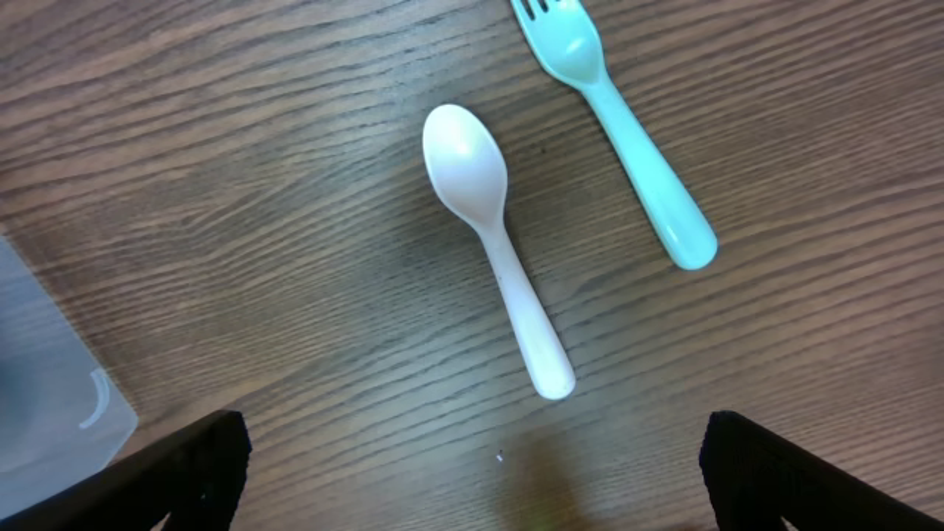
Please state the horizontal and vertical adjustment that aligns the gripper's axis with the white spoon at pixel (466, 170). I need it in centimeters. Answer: Move the gripper 0.1 centimeters to the left and 2.3 centimeters up.
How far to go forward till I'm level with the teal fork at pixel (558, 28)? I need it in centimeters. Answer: I'd say 14.0 centimeters.
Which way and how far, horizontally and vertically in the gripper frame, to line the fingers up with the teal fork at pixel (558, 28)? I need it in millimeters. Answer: The in-plane displacement from the gripper axis to the teal fork at pixel (558, 28) amounts to 35 millimeters to the right and 77 millimeters up.
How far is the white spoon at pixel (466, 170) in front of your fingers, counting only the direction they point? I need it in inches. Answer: 5.1 inches from the fingertips.
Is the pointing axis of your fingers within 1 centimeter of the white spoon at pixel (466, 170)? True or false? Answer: False
